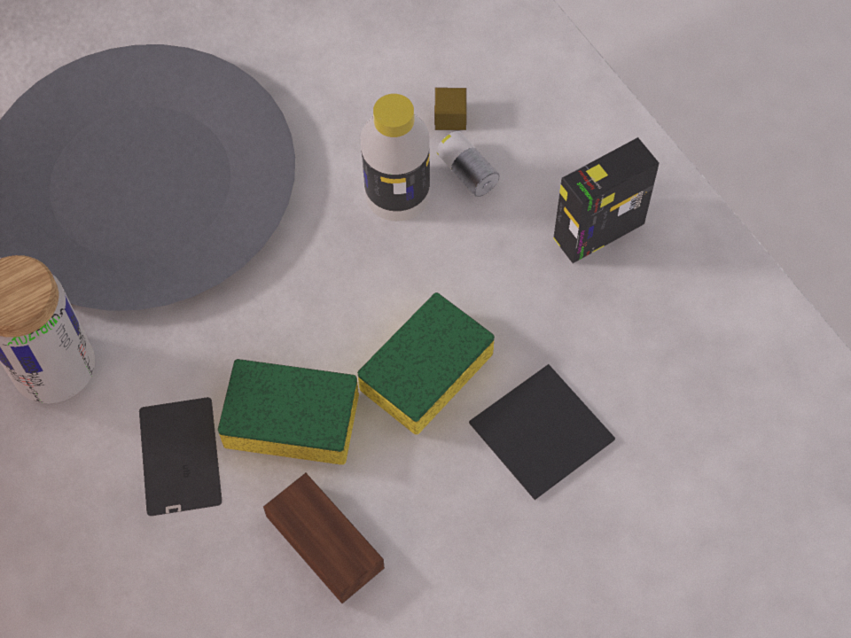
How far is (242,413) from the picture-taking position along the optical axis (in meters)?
1.01

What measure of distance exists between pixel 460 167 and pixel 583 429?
23.5 cm

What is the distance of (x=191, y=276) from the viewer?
3.566 ft

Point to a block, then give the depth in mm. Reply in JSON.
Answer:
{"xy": [450, 108], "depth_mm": 1143}

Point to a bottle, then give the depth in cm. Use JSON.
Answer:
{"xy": [395, 159], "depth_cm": 105.3}

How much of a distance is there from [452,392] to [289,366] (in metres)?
0.12

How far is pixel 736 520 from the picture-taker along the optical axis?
1.01 meters

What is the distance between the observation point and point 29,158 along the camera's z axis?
1144mm

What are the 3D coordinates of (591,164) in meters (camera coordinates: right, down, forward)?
(0.122, -0.113, 1.043)

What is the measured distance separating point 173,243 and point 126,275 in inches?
1.80

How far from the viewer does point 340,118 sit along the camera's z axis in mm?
1171

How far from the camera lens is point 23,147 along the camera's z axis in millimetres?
1146

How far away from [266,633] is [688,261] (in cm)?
42.8

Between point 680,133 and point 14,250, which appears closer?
point 14,250

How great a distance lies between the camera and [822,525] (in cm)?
100.5

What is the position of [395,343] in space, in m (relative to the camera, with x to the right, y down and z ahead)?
(-0.022, 0.018, 1.041)

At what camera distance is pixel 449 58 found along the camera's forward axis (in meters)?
1.20

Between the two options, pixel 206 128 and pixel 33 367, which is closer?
pixel 33 367

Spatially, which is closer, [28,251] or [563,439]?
[563,439]
